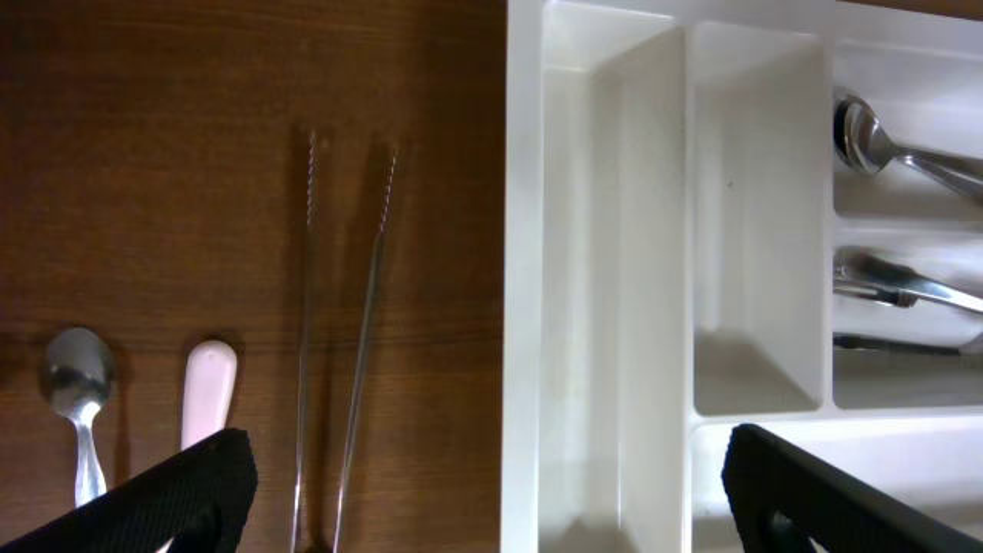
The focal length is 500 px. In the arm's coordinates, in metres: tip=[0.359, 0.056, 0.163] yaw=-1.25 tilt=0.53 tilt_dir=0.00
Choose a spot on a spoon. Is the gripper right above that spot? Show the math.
Spoon: pixel (80, 370)
Where the gripper would land: (431, 355)
Offset right in the image ≈ -0.164 m
Offset up in the image ≈ -0.005 m
Image right, in the arm's axes = (cos(yaw), sin(yaw)) = (cos(-1.25), sin(-1.25)) = (0.315, -0.949)
Image up, in the arm's axes = (-sin(yaw), cos(yaw)) = (0.949, 0.315)
Move = offset right × image right + offset up × image up = -0.164 × (0.315, -0.949) + (-0.005) × (0.949, 0.315) = (-0.056, 0.154) m
New position = tip + move = (0.359, 0.056) + (-0.056, 0.154) = (0.303, 0.210) m
Distance to move = √((-0.056)² + 0.154²) = 0.164 m
Lined up (within 0.02 m)? 0.164 ≥ 0.02, so no
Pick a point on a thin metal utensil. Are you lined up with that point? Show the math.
Thin metal utensil: pixel (380, 235)
Where the gripper would land: (431, 355)
Offset right in the image ≈ -0.028 m
Offset up in the image ≈ 0.063 m
Image right, in the arm's axes = (cos(yaw), sin(yaw)) = (cos(-1.25), sin(-1.25)) = (0.315, -0.949)
Image up, in the arm's axes = (-sin(yaw), cos(yaw)) = (0.949, 0.315)
Move = offset right × image right + offset up × image up = -0.028 × (0.315, -0.949) + 0.063 × (0.949, 0.315) = (0.051, 0.046) m
New position = tip + move = (0.359, 0.056) + (0.051, 0.046) = (0.410, 0.102) m
Distance to move = √(0.051² + 0.046²) = 0.069 m
Lined up (within 0.02 m)? 0.069 ≥ 0.02, so no
